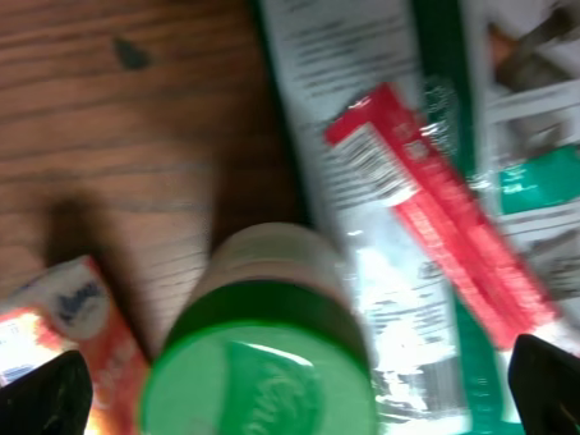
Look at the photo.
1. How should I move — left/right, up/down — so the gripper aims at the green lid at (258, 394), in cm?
Translate 0.7 cm to the left and 0.6 cm down.
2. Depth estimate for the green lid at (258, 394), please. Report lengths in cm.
9.8 cm.
